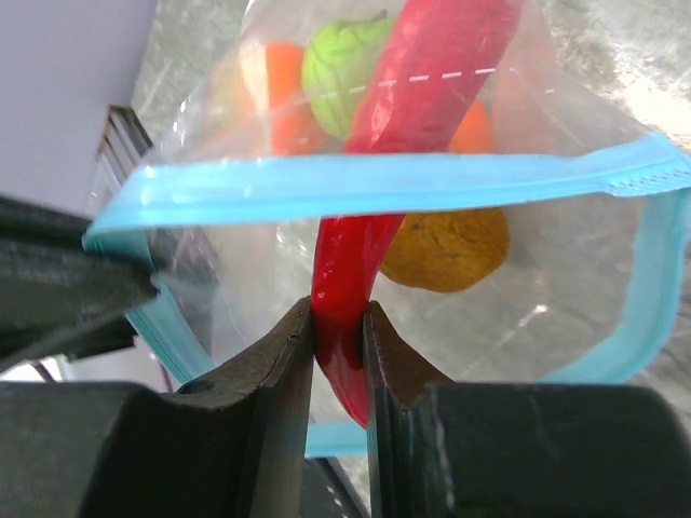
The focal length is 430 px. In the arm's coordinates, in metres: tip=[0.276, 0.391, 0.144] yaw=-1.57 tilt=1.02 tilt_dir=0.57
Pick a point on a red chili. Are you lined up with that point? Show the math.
Red chili: pixel (447, 45)
Where the gripper would land if lowered straight down: (440, 288)
Error right in the picture ≈ 0.049 m
Error up in the picture ≈ 0.073 m
Picture right, in the arm's axes = (cos(yaw), sin(yaw)) = (cos(-1.57), sin(-1.57)) = (0.001, -1.000)
Picture up, in the arm's axes = (-sin(yaw), cos(yaw)) = (1.000, 0.001)
Move = error right × picture right + error up × picture up = 0.049 × (0.001, -1.000) + 0.073 × (1.000, 0.001) = (0.073, -0.049) m
New position = tip + move = (0.276, 0.391) + (0.073, -0.049) = (0.349, 0.342) m
Distance to move = √(0.073² + (-0.049)²) = 0.088 m
Lined up (within 0.02 m)? 0.088 ≥ 0.02, so no
